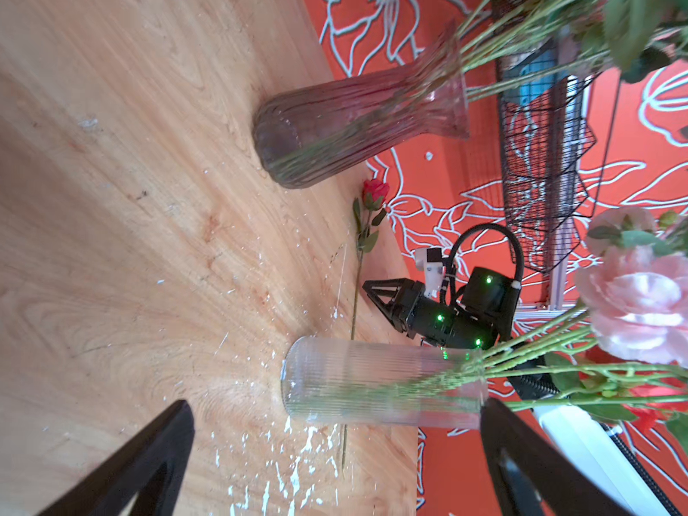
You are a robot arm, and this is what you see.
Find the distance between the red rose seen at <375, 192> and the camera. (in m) 0.591 metres
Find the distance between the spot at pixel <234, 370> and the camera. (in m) 0.263 metres
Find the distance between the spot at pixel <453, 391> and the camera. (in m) 0.278 metres
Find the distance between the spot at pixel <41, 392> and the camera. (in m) 0.147 metres
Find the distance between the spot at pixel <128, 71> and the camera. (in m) 0.201 metres
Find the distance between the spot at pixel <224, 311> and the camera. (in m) 0.258 metres
